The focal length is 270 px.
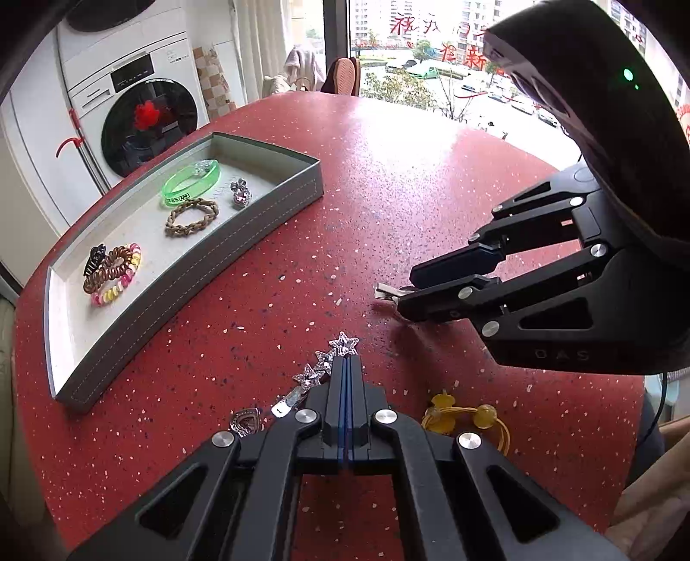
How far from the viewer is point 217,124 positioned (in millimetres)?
397

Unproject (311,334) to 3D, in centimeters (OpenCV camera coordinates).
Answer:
(-2.2, 2.4, 15.8)

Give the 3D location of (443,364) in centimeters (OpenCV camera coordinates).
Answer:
(5.6, 4.0, 14.5)

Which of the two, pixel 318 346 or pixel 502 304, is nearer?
pixel 502 304

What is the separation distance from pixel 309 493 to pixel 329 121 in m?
0.441

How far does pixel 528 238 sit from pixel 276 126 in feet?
1.310

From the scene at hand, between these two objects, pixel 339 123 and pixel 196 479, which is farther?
pixel 339 123

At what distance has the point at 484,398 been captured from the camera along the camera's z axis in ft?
0.433

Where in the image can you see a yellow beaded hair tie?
(466, 421)

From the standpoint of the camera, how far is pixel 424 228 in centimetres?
20.7

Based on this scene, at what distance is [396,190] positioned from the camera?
237 mm

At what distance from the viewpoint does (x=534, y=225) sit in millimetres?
108

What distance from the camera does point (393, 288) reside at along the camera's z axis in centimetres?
16.7

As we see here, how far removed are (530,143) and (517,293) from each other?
3.980m

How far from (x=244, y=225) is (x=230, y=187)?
79 millimetres

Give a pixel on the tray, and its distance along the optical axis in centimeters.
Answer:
(276, 207), 19.4 centimeters

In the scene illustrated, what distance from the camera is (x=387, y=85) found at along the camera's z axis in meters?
3.511

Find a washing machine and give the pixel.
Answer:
[142,112]

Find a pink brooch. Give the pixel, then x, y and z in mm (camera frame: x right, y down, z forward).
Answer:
[239, 199], at (-100, -89, 221)

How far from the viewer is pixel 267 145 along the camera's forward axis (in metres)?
0.235

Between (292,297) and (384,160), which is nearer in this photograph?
(292,297)

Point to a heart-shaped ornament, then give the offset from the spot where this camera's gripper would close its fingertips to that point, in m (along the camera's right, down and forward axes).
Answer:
[245,423], offset (-0.055, 0.034, -0.007)
